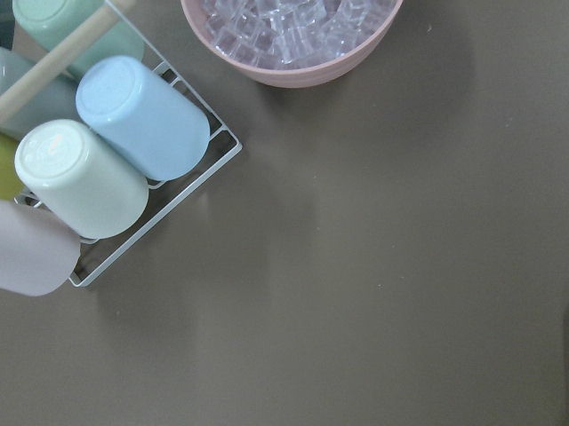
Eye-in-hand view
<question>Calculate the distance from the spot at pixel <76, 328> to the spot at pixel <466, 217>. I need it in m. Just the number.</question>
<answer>0.386</answer>
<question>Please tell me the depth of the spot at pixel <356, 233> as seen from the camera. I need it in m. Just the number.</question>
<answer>0.380</answer>
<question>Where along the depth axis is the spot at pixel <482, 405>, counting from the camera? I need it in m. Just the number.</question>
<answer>0.347</answer>
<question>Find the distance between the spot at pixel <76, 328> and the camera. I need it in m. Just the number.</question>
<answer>0.411</answer>
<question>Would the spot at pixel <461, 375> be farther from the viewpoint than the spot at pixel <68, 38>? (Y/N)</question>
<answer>Y</answer>
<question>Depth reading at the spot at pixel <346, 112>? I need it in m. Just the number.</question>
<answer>0.395</answer>
